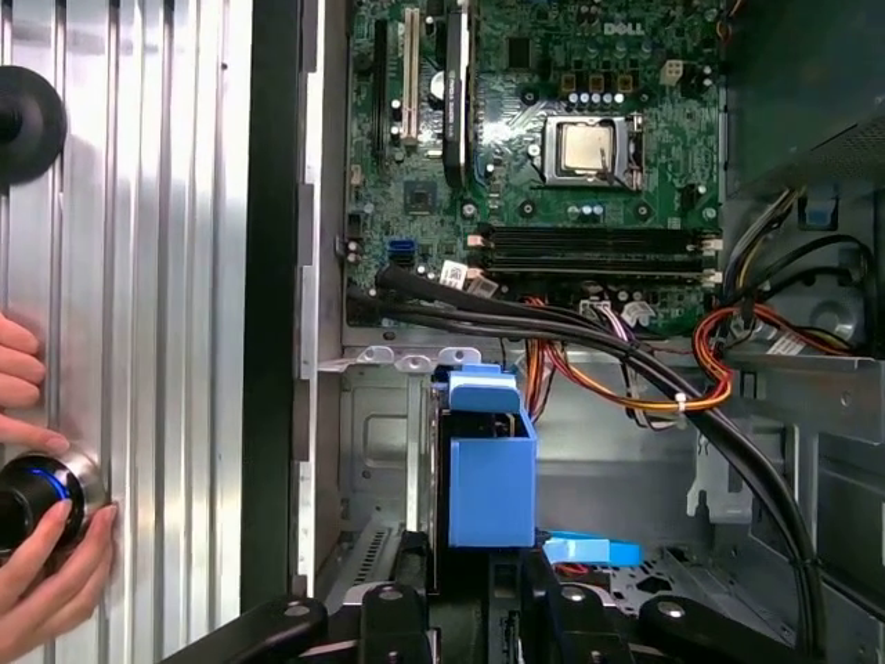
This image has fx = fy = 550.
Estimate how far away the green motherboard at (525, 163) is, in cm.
36.0
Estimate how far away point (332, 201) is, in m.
0.332
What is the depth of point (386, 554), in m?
0.320
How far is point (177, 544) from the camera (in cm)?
38.5
